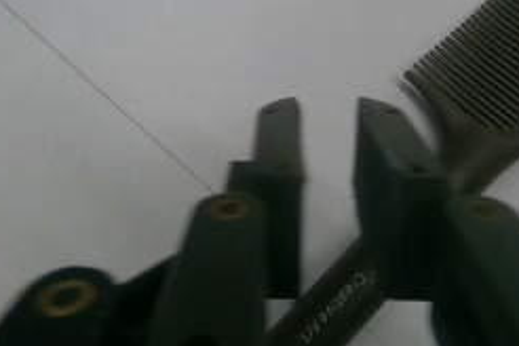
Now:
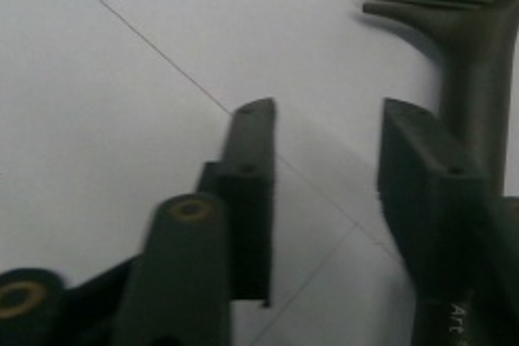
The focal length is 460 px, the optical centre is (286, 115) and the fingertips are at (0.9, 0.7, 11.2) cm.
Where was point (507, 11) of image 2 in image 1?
[513, 143]
